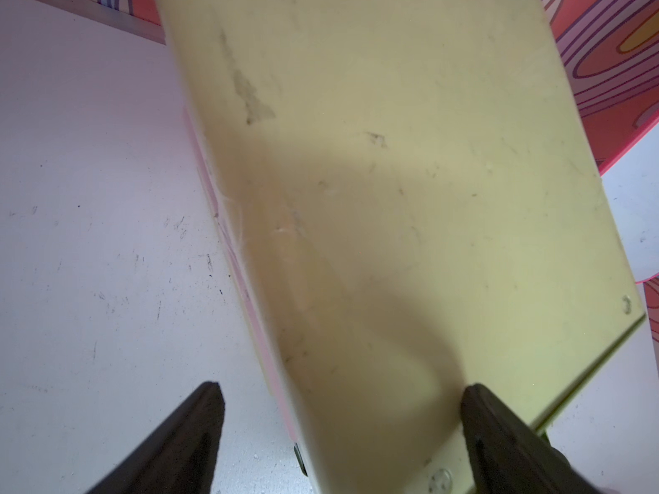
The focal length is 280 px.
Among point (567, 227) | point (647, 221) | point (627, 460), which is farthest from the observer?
point (627, 460)

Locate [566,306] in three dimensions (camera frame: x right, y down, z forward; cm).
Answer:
(11.1, 2.6, 12.4)

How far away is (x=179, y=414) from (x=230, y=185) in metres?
0.06

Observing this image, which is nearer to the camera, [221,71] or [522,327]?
[221,71]

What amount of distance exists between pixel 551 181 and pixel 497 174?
4.1 centimetres

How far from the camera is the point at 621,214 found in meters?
0.28

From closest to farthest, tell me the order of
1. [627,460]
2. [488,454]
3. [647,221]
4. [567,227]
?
[488,454]
[567,227]
[647,221]
[627,460]

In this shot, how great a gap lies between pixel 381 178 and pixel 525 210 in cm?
7.6

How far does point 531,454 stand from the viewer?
0.208 feet

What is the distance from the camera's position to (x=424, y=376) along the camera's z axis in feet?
0.29

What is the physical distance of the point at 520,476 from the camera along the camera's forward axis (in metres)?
0.07

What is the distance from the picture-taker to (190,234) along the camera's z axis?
0.28 metres

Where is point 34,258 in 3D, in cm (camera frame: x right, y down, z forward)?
(-24.0, 0.9, 24.6)

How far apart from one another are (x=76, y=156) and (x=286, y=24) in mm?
275

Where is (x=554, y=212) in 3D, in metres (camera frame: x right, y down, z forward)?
(0.111, -0.016, 0.130)

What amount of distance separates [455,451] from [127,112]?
14.13 inches

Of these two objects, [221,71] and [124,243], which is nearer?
[221,71]

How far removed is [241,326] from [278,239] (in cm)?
23.2

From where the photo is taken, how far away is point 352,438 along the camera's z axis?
0.260 feet

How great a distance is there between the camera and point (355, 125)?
9.5 cm

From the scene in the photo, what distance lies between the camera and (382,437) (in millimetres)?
82

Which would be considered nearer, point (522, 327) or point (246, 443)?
point (522, 327)

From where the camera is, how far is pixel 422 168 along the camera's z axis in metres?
0.10
